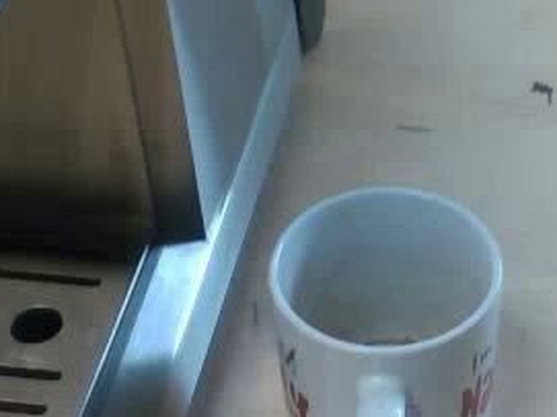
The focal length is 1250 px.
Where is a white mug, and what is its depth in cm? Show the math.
Pixel: (385, 276)
Edge pixels: (282, 378), (492, 378)
Span in pixels = 492 - 282 = 210 px
Physical span ~ 7.5 cm
Depth = focal length * physical span / span in pixels = 1250 * 7.5 / 210 = 44.6 cm
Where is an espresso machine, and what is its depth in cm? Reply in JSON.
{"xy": [1, 58], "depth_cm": 45.2}
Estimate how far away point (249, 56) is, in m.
0.551
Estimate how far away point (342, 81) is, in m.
0.660
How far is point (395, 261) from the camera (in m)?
0.476
